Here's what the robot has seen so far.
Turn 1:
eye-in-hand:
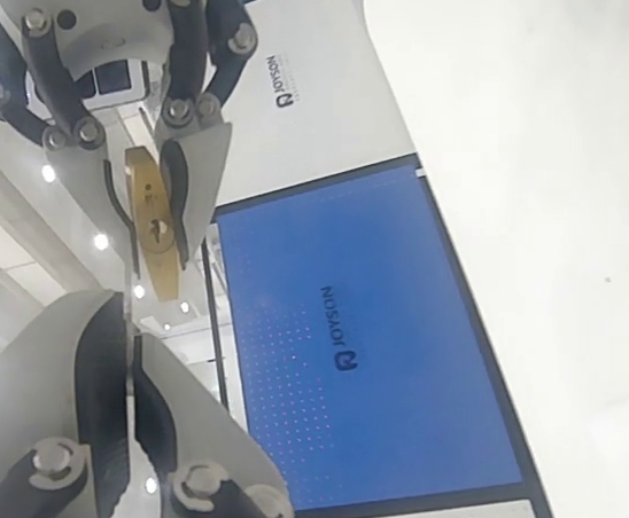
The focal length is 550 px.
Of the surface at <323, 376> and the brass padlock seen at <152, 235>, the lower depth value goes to the brass padlock seen at <152, 235>.
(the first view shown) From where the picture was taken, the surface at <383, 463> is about 2.10 m away.
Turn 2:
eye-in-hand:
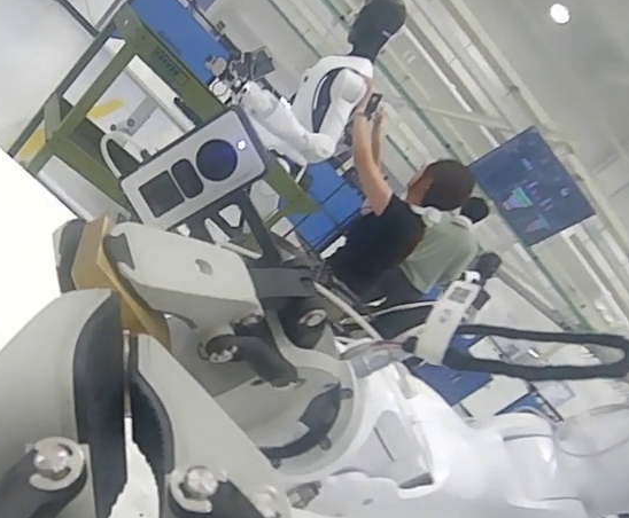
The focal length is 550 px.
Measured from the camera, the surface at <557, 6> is 5.12 m away.
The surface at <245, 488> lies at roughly 0.09 m from the camera.
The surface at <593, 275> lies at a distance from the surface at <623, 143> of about 1.12 m.
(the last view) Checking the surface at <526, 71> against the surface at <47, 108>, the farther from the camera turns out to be the surface at <526, 71>.
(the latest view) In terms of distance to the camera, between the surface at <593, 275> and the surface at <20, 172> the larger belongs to the surface at <593, 275>.
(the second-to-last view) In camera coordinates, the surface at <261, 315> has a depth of 2.44 m.
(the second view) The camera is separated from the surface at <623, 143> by 5.50 m.
